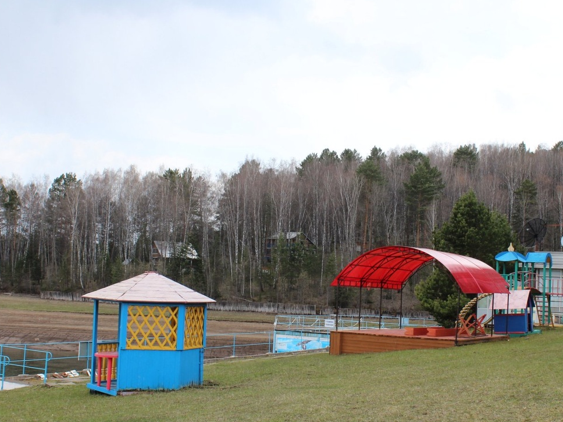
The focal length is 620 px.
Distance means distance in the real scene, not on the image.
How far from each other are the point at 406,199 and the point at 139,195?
33.9 metres

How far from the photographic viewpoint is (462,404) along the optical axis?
8.46 meters

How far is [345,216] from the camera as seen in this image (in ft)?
233

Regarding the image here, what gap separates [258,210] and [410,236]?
59.6 feet

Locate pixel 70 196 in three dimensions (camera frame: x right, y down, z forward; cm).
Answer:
(-2614, -174, 7826)

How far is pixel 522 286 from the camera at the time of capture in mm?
31939

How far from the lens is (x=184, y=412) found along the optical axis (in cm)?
989

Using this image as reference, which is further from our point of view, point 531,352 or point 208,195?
point 208,195

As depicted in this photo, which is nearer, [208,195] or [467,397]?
[467,397]

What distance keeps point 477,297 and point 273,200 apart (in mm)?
47318

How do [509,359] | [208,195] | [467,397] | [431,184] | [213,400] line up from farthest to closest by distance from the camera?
[208,195] → [431,184] → [509,359] → [213,400] → [467,397]

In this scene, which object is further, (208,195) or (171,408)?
(208,195)

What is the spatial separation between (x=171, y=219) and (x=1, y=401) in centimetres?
6392

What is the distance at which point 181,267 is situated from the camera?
67.3 meters

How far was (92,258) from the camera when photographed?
74.4m

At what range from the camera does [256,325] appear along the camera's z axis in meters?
48.8

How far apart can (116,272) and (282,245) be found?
18223 mm

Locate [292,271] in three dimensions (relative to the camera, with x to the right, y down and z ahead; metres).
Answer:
(1.12, 6.20, 63.65)

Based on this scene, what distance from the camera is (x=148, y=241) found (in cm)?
7968

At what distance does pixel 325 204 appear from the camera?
70.3m

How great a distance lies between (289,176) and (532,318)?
53.6 metres

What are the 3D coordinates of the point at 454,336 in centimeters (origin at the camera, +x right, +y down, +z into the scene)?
(597, 434, 2105)

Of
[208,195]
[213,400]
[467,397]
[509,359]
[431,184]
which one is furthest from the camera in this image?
[208,195]
